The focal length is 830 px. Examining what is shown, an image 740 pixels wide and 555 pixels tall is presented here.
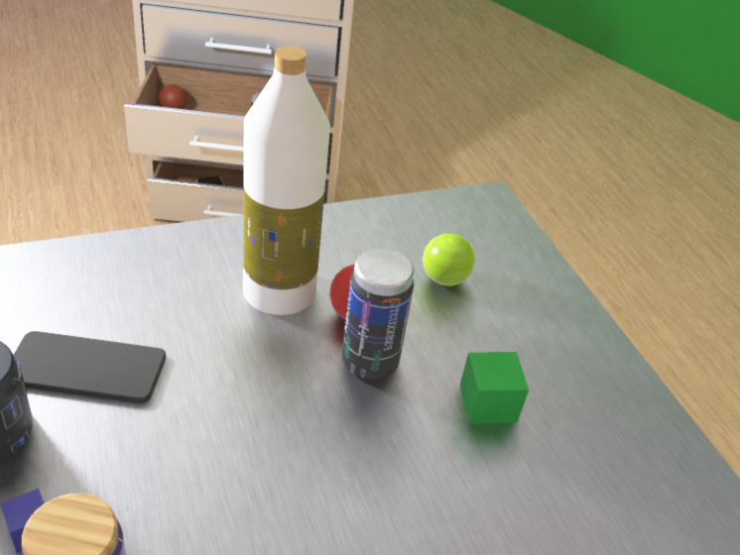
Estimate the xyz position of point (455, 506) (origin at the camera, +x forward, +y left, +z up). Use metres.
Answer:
(0.801, -0.083, -0.221)

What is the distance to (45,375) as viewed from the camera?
33.80 inches

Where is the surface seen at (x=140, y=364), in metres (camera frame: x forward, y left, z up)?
(0.883, 0.244, -0.092)

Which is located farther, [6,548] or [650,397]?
[650,397]

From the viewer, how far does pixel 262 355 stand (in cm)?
92.2

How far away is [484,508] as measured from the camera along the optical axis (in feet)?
2.632

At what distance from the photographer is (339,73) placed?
211.1 cm

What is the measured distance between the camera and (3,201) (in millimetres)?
2343

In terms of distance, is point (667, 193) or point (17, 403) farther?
point (667, 193)

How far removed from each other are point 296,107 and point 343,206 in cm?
34.1

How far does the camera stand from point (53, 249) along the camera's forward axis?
1.017 meters

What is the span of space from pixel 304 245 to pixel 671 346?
155.1 cm

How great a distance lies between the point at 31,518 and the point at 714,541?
61.7 cm

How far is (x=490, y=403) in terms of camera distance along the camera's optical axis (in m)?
0.861

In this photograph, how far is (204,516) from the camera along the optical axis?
765 mm

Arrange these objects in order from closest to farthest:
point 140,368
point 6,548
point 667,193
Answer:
point 6,548 < point 140,368 < point 667,193

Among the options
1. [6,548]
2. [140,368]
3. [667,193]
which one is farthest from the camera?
[667,193]

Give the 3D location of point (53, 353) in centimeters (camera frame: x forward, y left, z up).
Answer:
(88.2, 33.6, -8.0)

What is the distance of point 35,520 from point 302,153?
16.26 inches

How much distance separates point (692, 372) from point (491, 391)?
4.778ft

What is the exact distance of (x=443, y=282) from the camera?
1018 millimetres

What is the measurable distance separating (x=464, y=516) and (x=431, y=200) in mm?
512
